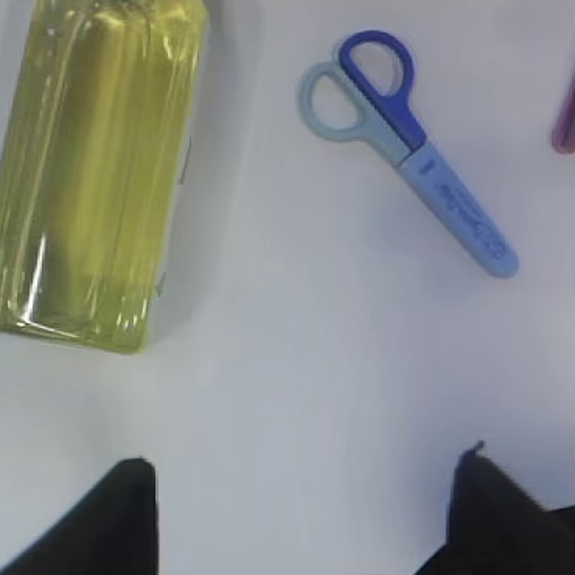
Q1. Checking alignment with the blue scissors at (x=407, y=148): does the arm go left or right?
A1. right

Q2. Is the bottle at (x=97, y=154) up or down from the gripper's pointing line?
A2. up

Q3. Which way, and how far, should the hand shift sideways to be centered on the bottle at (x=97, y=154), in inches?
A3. left 2.7 inches

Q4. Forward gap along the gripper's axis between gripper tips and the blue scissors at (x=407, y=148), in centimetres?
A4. 22.6 centimetres

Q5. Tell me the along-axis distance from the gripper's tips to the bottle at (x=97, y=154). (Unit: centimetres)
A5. 15.7 centimetres

